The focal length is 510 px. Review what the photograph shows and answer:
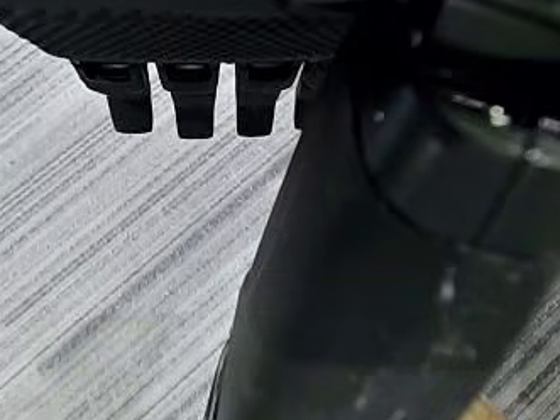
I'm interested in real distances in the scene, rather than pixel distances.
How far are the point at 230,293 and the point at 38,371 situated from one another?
0.230 m

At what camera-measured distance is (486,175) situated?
0.053 metres

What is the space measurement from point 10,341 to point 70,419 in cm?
11.0

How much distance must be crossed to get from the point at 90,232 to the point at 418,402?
0.576 meters

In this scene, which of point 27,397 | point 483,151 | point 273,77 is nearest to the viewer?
point 483,151

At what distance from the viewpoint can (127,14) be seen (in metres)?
0.066

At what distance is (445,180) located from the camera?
2.13 inches

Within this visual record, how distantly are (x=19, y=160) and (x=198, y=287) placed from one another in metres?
0.273

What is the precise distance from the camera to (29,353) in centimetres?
55.5

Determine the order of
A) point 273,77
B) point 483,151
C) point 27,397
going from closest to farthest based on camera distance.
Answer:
point 483,151, point 273,77, point 27,397

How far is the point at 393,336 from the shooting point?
0.212ft

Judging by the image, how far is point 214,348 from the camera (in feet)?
1.868

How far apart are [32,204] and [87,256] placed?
0.095 meters

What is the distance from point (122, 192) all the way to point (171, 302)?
5.72 inches

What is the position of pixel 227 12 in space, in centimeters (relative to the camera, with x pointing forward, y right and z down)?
(6.4, -0.7, -2.5)

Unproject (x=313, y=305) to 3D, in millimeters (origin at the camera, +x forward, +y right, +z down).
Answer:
(67, 4, 12)

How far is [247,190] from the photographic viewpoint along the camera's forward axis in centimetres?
61.5

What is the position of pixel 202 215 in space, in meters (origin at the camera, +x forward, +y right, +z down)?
(0.604, -0.093, 0.006)

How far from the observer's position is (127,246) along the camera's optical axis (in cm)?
59.0

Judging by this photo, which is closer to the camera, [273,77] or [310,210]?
[310,210]

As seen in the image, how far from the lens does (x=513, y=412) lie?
57.2 cm

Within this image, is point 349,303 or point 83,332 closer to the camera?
point 349,303

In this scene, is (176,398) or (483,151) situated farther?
(176,398)
